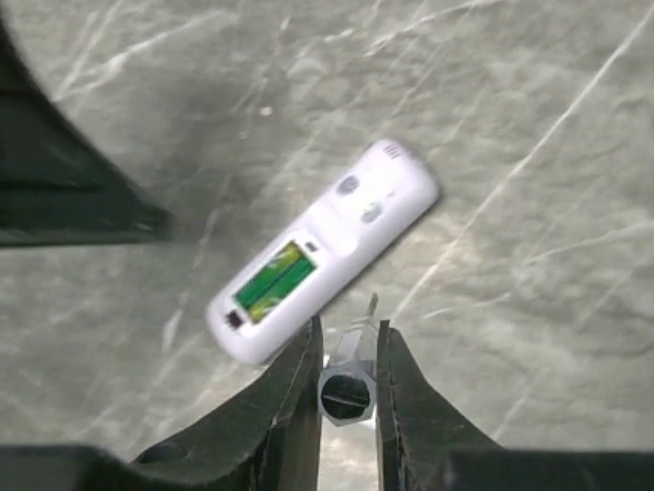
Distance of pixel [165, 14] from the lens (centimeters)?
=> 40.7 centimeters
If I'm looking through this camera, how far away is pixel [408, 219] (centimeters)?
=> 31.1 centimeters
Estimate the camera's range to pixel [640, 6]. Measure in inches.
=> 11.8 inches
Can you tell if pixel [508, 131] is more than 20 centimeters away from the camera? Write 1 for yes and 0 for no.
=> 1
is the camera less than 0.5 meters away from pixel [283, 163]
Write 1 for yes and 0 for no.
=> 1
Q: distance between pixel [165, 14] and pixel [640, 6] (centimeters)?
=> 28.7 centimeters
